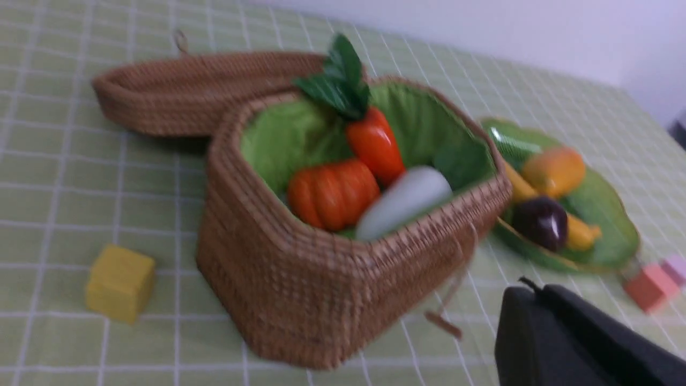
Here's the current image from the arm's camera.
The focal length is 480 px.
Query: The spot at [485, 200] is how far from the camera?
Result: The image puts the spot at [485, 200] at a depth of 15.3 in.
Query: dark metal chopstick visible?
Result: nope
Query: Say how much deeper the spot at [171, 123] sits than the spot at [103, 301].
Result: The camera's distance to the spot at [171, 123] is greater than its distance to the spot at [103, 301] by 3.0 in.
